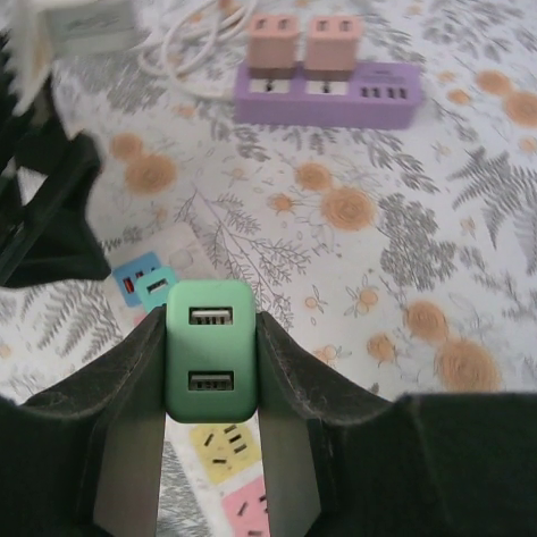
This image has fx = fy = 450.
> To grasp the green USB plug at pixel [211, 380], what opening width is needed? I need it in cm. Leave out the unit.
2.5
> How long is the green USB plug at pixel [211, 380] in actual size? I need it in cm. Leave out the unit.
3.9
